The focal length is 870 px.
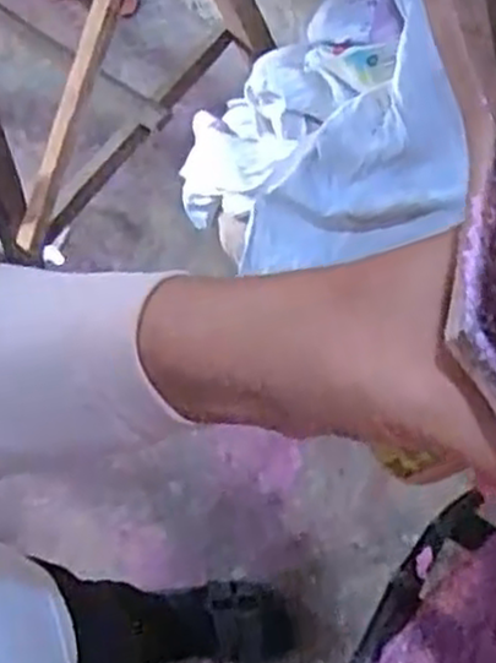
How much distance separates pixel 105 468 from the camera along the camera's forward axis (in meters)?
1.387

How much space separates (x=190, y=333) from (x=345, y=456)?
106.8cm

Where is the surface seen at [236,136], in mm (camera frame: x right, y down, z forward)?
(-15, -269, 1184)

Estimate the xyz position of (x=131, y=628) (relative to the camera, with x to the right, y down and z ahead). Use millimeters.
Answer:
(-149, 383, 1256)

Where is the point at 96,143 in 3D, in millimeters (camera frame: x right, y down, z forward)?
(-232, -289, 1337)

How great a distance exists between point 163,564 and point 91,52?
70.7 centimetres

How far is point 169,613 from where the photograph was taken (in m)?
1.262

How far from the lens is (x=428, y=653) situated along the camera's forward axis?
1.196 feet

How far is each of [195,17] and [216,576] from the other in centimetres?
96.2

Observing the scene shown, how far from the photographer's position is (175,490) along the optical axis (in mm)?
1355

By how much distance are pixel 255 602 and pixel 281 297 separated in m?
1.071

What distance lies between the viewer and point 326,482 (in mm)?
1295

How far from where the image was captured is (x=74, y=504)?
137.1 centimetres

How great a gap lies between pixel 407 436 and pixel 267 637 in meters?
1.078

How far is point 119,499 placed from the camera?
136.3 cm

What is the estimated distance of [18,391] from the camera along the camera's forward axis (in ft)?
0.993

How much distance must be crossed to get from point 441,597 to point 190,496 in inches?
39.19

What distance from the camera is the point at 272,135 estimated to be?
1.139 metres
